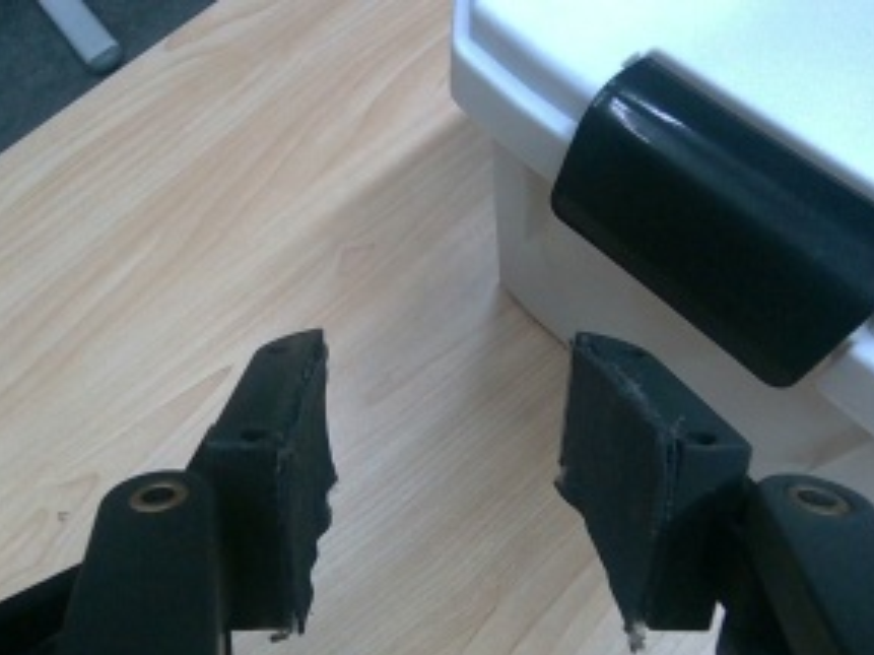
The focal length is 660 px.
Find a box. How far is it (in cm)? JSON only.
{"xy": [808, 59], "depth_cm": 13.5}
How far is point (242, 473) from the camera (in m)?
0.08
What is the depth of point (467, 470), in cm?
25.7
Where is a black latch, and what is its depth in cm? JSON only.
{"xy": [729, 230], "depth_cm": 12.6}
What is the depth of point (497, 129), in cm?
16.9
